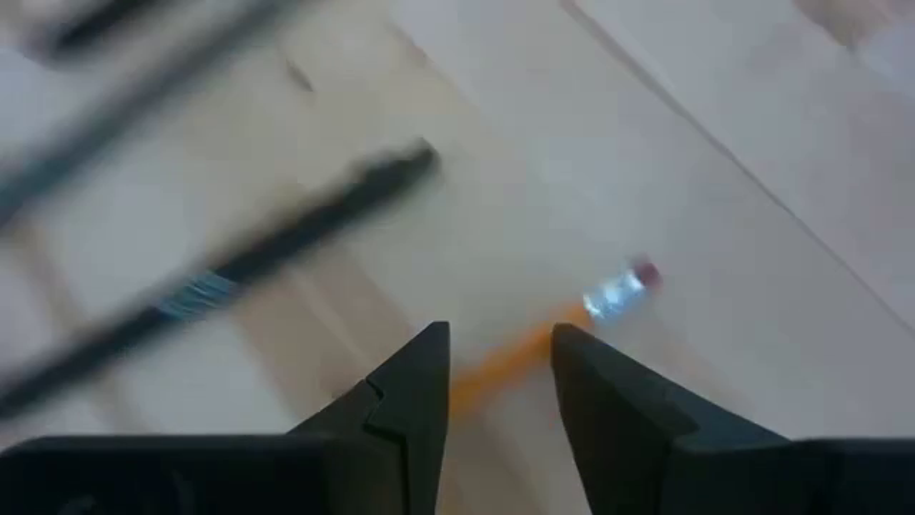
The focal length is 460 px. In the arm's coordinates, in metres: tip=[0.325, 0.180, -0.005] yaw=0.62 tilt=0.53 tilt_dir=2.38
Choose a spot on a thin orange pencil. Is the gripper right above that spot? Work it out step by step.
Thin orange pencil: pixel (518, 356)
Spot straight below the gripper: (504, 339)
Error right in the picture ≈ 0.003 m
Error up in the picture ≈ -0.005 m
Picture right, in the arm's axes = (cos(yaw), sin(yaw)) = (cos(0.62), sin(0.62)) = (0.814, 0.581)
Picture up, in the arm's axes = (-sin(yaw), cos(yaw)) = (-0.581, 0.814)
Move = error right × picture right + error up × picture up = 0.003 × (0.814, 0.581) + (-0.005) × (-0.581, 0.814) = (0.005, -0.002) m
Target = tip + move = (0.325, 0.180) + (0.005, -0.002) = (0.330, 0.178) m
Distance to move = √(0.005² + (-0.002)²) = 0.005 m
Lined up (within 0.02 m)? 0.005 < 0.02, so yes
